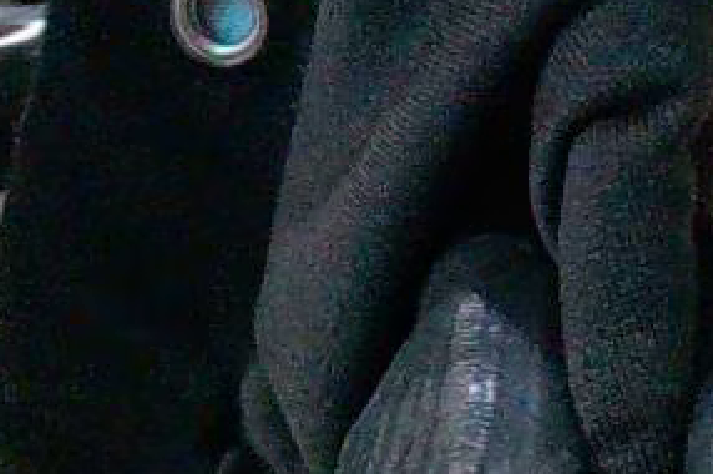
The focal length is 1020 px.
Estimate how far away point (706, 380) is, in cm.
6.3
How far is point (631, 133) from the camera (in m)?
0.068
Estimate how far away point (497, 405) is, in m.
0.060
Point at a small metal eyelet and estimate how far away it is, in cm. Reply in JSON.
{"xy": [220, 8], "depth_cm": 11.7}
